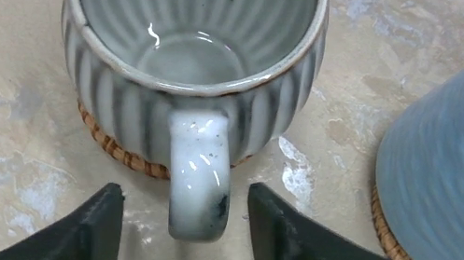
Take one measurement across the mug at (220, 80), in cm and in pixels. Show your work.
Real span ≈ 8.7 cm
Edges: (72, 80), (313, 80)
Span in the image = 313 - 72 = 241 px
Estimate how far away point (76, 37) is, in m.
0.135
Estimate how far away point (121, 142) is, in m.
0.150
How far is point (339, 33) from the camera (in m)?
0.227
